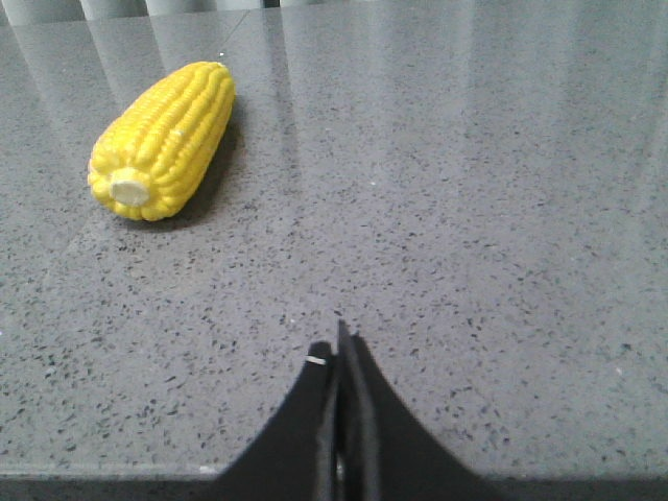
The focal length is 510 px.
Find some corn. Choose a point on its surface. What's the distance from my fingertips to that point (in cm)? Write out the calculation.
Where the fingertips would meet: at (343, 379), depth ≈ 11.7 cm
Corn: at (166, 140), depth ≈ 24.4 cm
Ahead = object depth − fingertip depth = 24.4 − 11.7 = 12.7 cm
Right of the fingertips ≈ -8.1 cm
Down from the fingertips ≈ -7.8 cm
Distance = √(ahead² + right² + down²) = √(12.7² + (-8.1)² + (-7.8)²) = 17.0 cm
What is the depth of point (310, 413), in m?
0.082
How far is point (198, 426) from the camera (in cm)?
16.2
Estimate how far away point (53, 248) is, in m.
0.250
